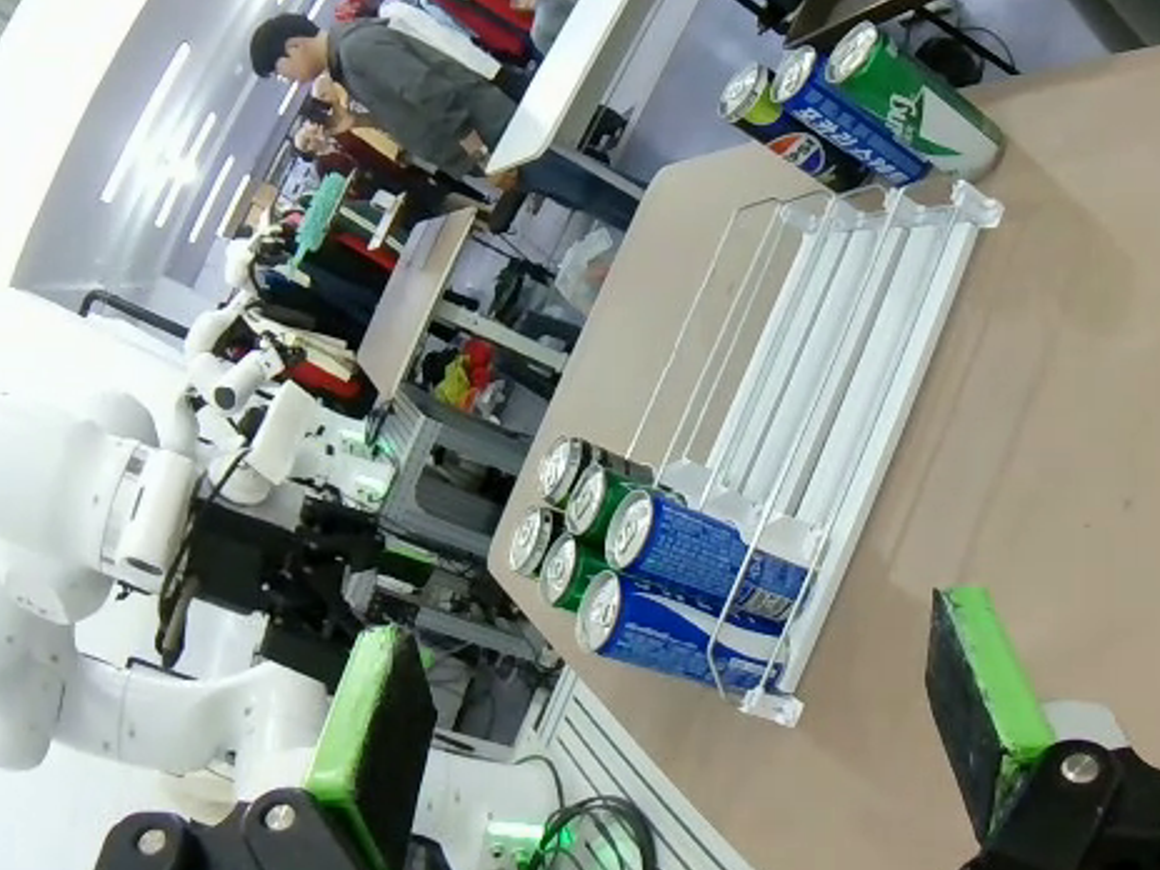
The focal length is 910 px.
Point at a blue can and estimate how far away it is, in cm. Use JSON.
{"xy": [801, 91], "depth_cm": 63.8}
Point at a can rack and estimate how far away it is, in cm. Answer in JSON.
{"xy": [818, 356], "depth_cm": 70.2}
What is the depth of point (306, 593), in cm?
50.8
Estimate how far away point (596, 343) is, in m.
1.147
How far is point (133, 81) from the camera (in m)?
3.532
